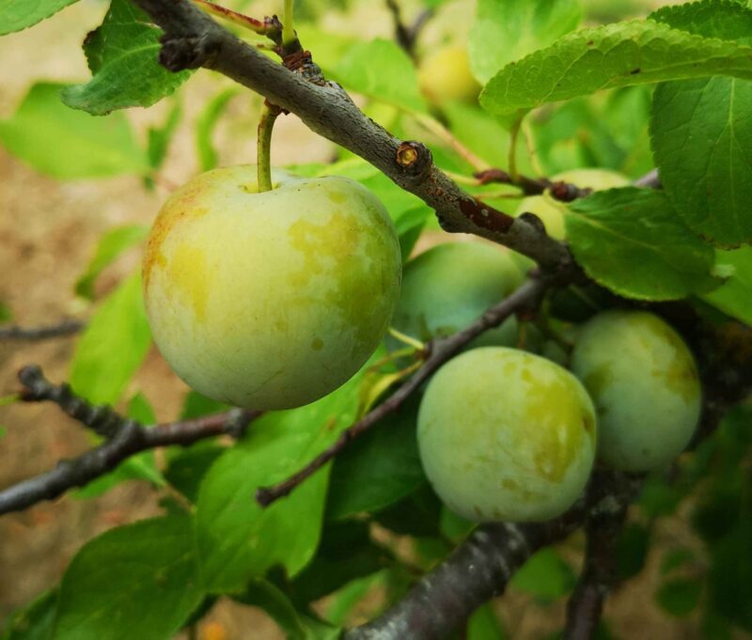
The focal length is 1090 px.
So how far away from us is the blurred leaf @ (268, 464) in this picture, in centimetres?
Somewhere near 26.8 centimetres.
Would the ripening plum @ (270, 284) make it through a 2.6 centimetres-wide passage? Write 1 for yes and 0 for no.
0
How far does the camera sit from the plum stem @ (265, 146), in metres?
Close to 0.189 metres.
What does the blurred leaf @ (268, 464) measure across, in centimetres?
It measures about 3.0 centimetres.
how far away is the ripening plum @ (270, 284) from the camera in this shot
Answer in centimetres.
The depth is 18.0 centimetres.
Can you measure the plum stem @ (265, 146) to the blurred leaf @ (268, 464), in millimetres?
Best guess: 103 millimetres.
